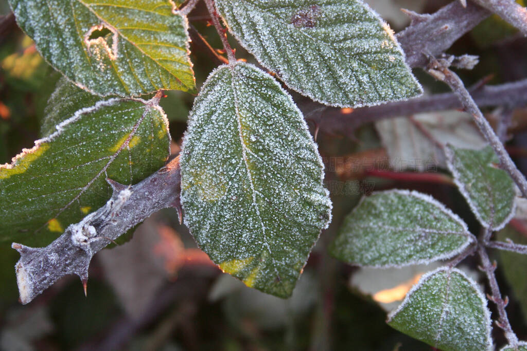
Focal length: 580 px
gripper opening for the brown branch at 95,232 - 9 millimetres
